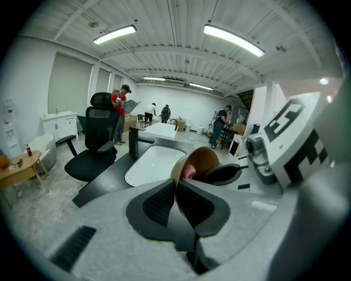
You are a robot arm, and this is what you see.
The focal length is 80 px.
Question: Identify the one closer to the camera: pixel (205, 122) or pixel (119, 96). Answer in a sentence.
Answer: Pixel (119, 96) is closer to the camera.

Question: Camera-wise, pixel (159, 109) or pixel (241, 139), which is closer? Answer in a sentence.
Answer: I'd say pixel (241, 139).

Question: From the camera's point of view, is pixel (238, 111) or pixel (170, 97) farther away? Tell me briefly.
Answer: Farther: pixel (170, 97)

